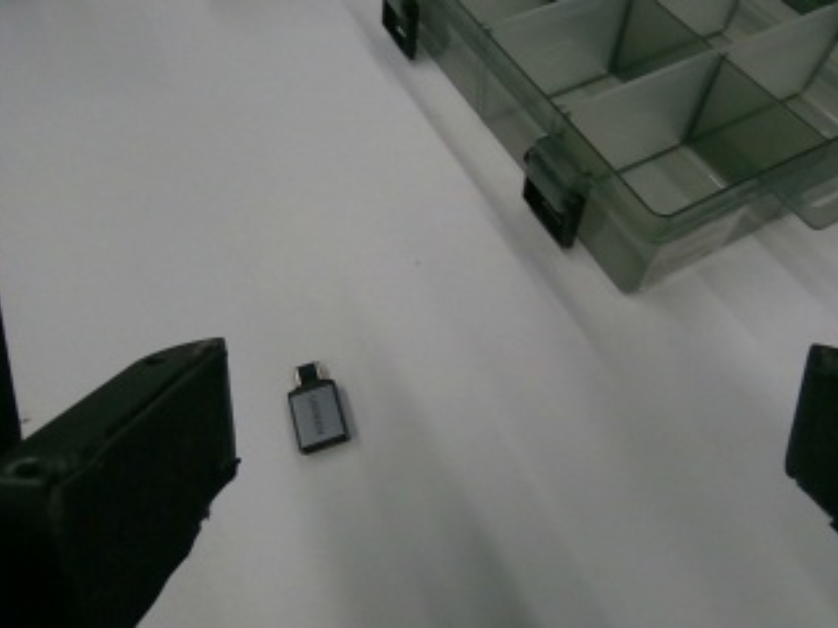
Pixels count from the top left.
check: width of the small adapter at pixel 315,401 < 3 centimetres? Yes.
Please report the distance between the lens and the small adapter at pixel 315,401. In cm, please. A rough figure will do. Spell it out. Seventeen centimetres.
